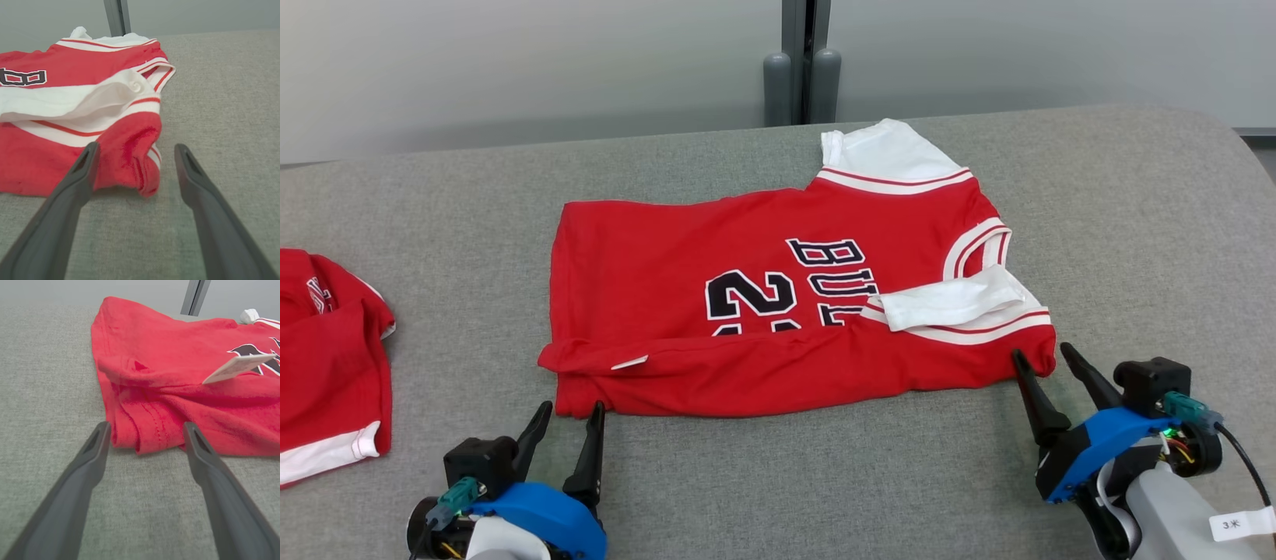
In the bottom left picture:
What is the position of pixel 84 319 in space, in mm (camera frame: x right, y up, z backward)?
(-69, 126, -236)

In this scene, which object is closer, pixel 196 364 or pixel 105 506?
pixel 105 506

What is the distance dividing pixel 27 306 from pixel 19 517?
0.868 feet

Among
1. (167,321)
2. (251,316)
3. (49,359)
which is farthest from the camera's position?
(251,316)

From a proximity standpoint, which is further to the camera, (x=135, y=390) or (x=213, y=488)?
(x=135, y=390)

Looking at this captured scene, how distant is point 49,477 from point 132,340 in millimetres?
149

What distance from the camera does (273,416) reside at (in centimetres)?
12.6

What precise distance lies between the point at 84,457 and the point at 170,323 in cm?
20.0

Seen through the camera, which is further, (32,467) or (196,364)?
(196,364)

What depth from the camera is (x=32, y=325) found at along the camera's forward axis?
0.21m

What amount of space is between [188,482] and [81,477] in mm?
68

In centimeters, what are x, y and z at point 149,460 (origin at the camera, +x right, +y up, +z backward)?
(0.6, -2.6, -12.0)

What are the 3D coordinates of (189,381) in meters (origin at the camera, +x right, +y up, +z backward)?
(0.032, 0.025, -0.121)

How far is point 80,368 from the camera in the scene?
166 mm

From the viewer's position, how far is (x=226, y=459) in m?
0.13

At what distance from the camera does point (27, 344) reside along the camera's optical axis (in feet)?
0.60

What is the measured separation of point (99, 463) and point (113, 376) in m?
0.06

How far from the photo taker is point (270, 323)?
287mm

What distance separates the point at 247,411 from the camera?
5.09 inches

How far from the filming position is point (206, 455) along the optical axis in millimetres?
79

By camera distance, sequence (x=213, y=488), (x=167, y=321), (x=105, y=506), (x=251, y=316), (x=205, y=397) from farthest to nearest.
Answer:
(x=251, y=316) > (x=167, y=321) > (x=205, y=397) > (x=105, y=506) > (x=213, y=488)

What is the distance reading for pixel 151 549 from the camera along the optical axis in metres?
0.09

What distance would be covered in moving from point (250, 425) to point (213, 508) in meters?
0.08
